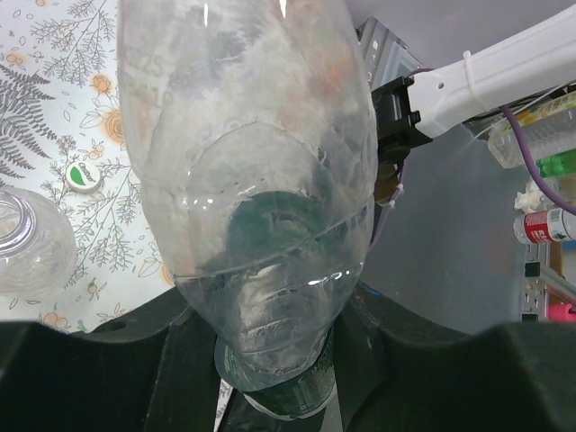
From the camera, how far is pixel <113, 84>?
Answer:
Depth: 40.0 centimetres.
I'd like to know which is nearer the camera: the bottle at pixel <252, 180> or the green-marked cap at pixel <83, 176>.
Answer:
the bottle
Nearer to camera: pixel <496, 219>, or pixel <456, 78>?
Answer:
Pixel <456, 78> is nearer.
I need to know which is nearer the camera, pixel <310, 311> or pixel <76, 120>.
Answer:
The closer one is pixel <310, 311>.
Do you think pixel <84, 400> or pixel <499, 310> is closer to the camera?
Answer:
Pixel <84, 400> is nearer.
